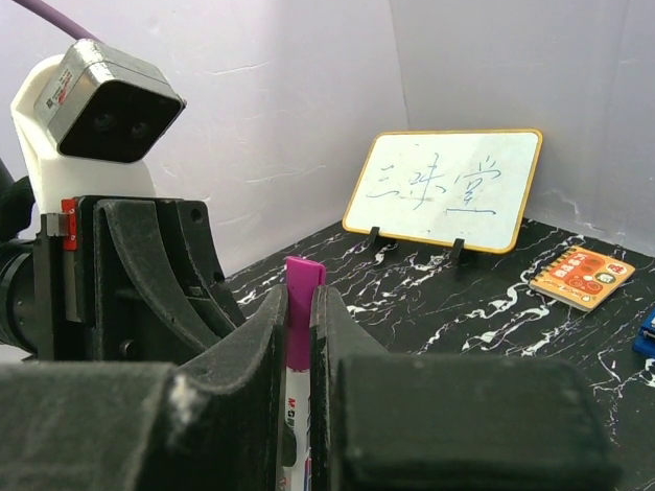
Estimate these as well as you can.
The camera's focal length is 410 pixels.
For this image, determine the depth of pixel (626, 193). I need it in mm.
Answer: 552mm
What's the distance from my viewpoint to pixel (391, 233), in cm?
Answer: 68.1cm
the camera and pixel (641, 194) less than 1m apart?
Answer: yes
